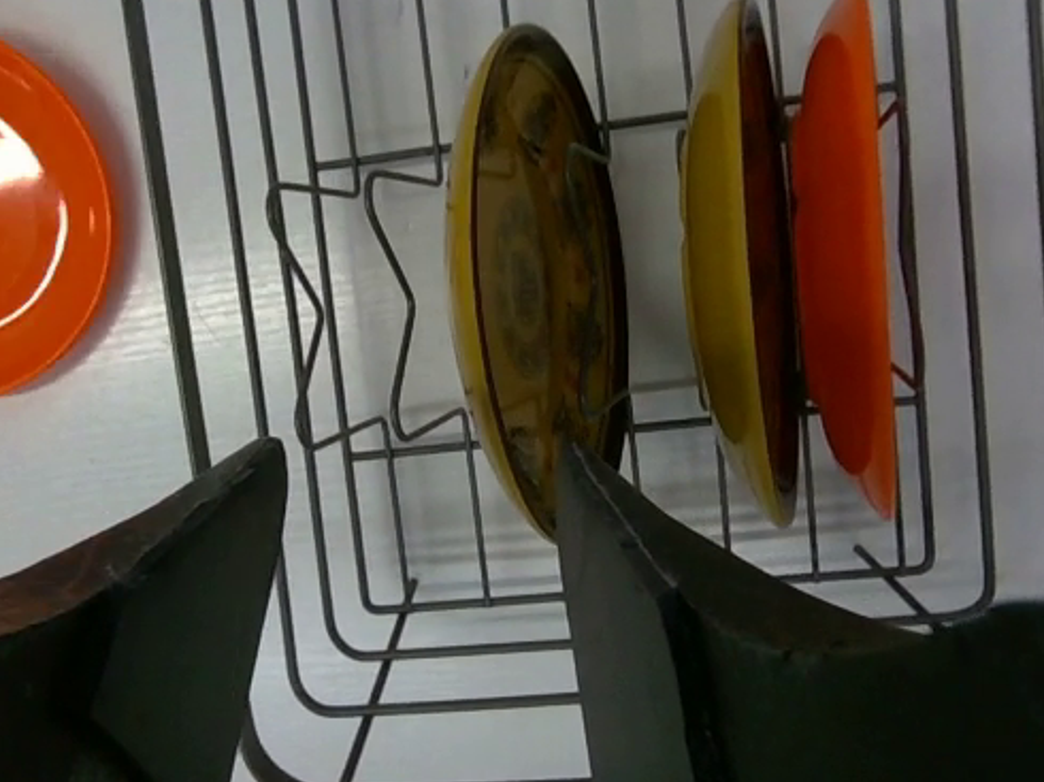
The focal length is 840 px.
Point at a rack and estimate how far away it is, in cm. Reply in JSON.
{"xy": [348, 184], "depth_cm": 32.7}
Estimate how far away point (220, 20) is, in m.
0.327
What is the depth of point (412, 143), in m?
0.323
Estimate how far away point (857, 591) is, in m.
0.320
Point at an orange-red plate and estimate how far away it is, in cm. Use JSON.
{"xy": [836, 148], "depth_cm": 19.1}
